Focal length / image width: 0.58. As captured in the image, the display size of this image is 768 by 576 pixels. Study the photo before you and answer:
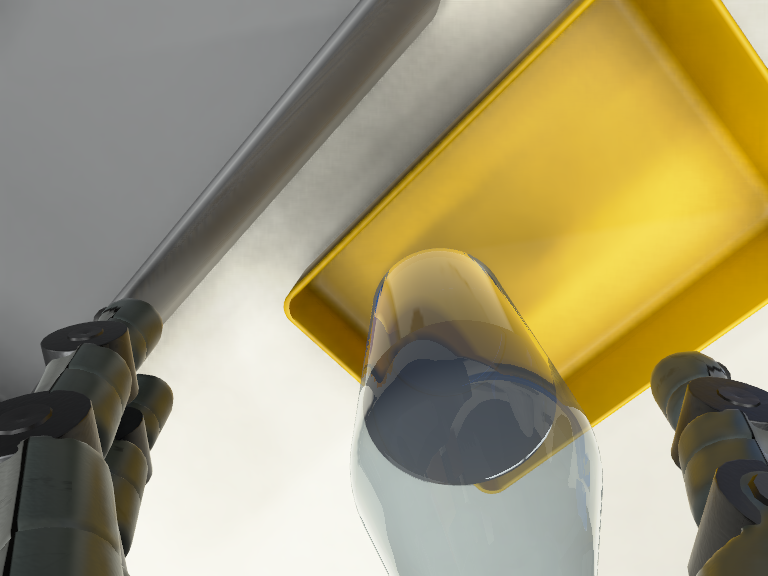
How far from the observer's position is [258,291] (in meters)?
0.272

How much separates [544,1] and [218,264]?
0.718 ft

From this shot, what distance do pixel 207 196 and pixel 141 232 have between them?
16.2 cm

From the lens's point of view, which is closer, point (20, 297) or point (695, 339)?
point (695, 339)

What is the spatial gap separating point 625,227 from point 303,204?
6.99 inches

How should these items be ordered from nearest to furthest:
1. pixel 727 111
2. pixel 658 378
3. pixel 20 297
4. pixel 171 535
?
pixel 658 378 → pixel 727 111 → pixel 20 297 → pixel 171 535

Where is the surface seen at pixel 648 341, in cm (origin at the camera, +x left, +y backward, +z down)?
(-14.4, -24.8, 2.9)

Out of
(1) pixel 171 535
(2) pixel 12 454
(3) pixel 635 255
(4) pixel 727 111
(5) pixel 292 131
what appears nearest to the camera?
(2) pixel 12 454

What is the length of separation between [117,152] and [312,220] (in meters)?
0.109

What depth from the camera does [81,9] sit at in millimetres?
224

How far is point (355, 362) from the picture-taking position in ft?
0.786

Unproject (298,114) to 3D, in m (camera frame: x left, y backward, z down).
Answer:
(0.025, -0.134, -0.051)

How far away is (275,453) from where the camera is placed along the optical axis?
0.309 metres

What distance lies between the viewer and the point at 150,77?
23.3 cm

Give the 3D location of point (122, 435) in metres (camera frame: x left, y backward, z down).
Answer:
(0.059, -0.103, 0.033)

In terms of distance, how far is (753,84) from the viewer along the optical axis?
0.190m

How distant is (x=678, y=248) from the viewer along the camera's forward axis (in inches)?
9.93

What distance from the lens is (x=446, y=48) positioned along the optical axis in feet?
0.744

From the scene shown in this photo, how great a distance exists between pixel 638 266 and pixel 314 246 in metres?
0.183

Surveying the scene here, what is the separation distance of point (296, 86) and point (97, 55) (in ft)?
0.595

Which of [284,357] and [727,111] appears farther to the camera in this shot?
[284,357]

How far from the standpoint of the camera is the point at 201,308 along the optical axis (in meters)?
0.276

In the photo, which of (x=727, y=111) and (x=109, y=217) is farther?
(x=109, y=217)
